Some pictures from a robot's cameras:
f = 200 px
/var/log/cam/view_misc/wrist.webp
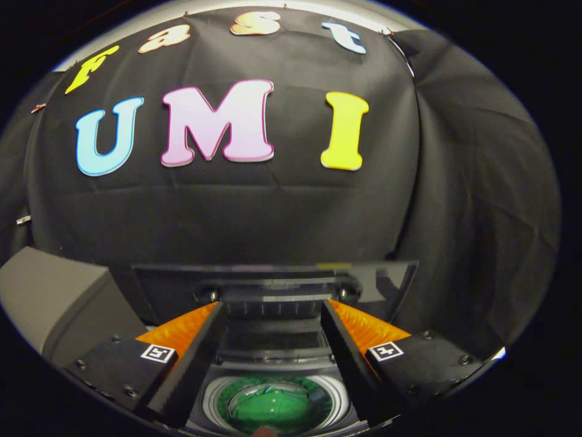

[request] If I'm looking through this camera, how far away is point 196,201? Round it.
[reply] 23in
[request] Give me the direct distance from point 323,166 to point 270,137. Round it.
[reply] 8in
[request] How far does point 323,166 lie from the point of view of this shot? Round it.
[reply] 25in
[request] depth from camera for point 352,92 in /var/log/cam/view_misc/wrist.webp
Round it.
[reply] 22in
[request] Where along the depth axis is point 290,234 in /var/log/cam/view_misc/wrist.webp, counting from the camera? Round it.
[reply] 27in
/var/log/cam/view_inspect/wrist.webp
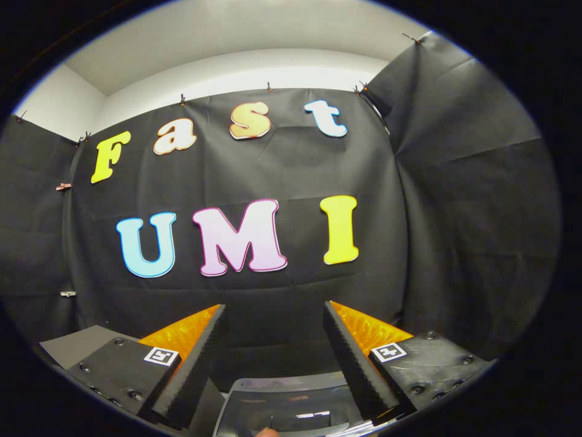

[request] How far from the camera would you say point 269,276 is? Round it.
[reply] 29in
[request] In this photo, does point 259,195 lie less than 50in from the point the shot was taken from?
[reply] yes
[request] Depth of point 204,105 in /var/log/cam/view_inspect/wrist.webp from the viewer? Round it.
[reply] 33in
